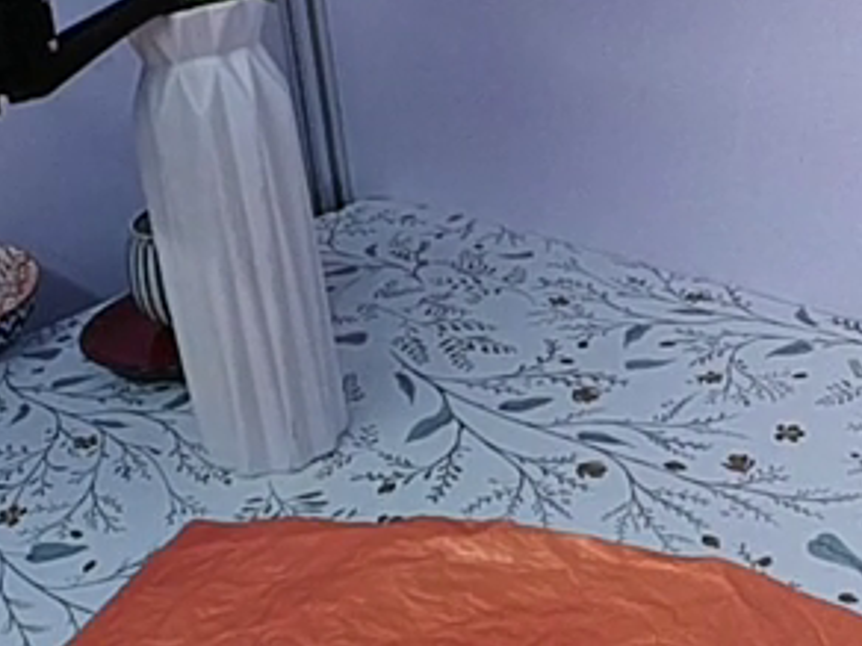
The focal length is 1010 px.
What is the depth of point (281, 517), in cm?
48.7
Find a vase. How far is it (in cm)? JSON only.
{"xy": [219, 140], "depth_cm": 45.2}
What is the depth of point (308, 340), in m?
0.512
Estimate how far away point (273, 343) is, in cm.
49.9
